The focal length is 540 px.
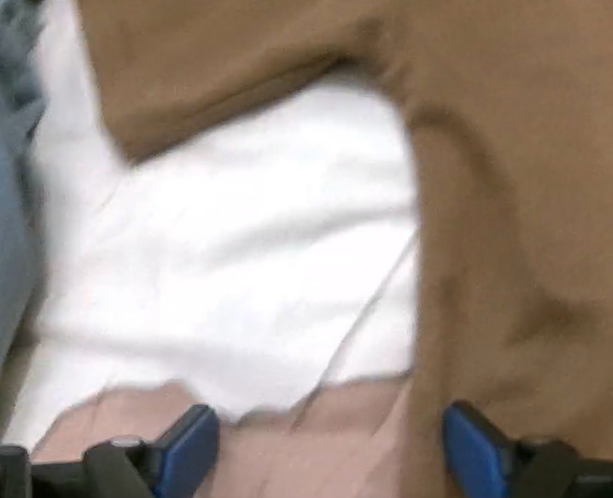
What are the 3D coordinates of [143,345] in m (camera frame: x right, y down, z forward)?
(-0.057, 0.033, 0.182)

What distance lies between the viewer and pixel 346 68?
206mm

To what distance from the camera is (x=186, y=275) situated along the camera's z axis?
190 millimetres

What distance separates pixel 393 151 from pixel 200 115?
0.248 feet

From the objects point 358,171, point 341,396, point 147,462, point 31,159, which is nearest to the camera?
point 147,462

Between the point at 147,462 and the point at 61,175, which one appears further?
the point at 61,175

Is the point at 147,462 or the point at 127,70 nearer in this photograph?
the point at 147,462

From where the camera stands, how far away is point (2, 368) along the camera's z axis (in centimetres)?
18.4

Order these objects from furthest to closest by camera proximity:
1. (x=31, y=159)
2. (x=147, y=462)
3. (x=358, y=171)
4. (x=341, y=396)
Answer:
(x=31, y=159)
(x=358, y=171)
(x=341, y=396)
(x=147, y=462)

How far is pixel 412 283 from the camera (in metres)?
0.176

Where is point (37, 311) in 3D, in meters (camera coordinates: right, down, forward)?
(-0.105, 0.023, 0.191)

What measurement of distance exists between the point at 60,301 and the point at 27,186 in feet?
0.197

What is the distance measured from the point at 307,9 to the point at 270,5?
0.68 inches

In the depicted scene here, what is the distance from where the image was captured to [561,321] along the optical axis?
16.9 centimetres

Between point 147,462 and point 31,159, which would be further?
point 31,159

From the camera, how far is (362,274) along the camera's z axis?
7.10 inches

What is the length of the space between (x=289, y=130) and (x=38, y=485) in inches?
6.00

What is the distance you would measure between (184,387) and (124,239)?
6.3cm

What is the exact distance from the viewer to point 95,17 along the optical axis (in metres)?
0.231

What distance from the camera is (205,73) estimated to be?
0.674 feet

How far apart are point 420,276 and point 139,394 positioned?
10.3 cm

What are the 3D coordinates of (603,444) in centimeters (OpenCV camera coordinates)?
(9.8, 6.4, 15.2)

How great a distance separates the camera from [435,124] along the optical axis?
19.5cm
